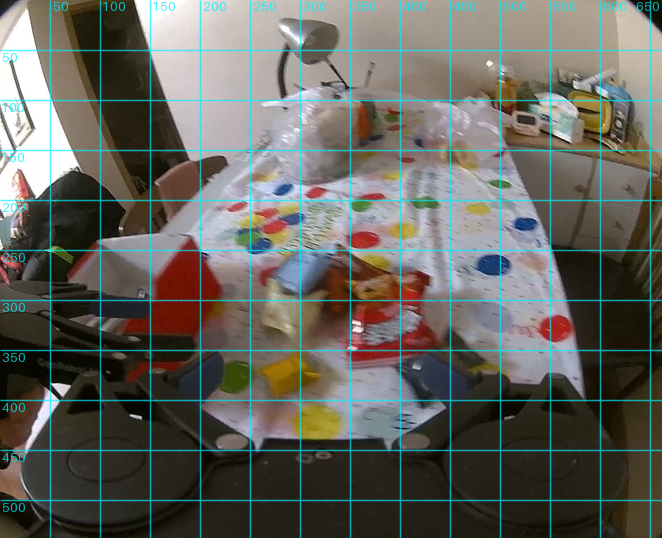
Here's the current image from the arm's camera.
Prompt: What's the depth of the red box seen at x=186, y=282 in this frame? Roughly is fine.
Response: 38 centimeters

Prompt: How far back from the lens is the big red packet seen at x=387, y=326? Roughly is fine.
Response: 32 centimeters

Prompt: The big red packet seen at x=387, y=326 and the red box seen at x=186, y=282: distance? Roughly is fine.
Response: 26 centimeters

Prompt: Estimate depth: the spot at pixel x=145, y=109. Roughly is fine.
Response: 244 centimeters

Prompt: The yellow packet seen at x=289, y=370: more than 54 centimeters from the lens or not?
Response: no

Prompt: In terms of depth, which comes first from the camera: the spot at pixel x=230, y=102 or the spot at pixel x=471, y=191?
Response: the spot at pixel x=471, y=191

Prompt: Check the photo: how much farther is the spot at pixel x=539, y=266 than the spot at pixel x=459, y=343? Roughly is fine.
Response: 7 centimeters

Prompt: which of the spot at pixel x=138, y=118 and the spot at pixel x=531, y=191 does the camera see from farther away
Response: the spot at pixel x=138, y=118

